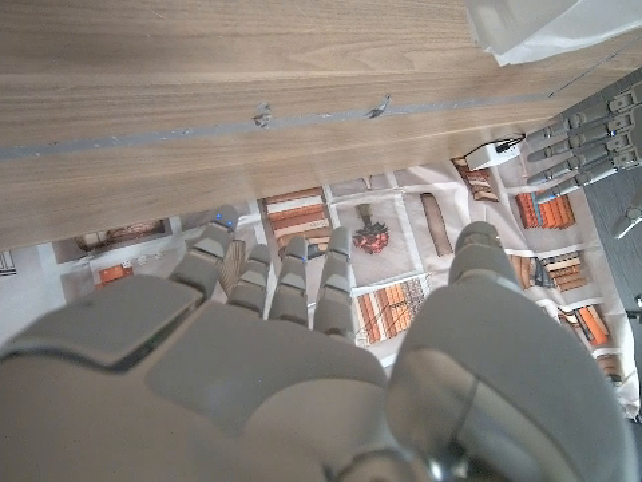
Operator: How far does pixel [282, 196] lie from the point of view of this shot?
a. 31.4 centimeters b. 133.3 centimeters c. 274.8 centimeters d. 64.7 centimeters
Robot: d.
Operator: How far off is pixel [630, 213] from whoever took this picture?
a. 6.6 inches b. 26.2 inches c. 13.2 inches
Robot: c.
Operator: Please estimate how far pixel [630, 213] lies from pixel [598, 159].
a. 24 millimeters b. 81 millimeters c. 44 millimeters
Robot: b.
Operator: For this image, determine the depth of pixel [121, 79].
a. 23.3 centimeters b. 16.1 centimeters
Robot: a.
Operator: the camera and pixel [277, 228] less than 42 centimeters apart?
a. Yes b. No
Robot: b.
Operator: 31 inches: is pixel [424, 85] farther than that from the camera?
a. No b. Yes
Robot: a.
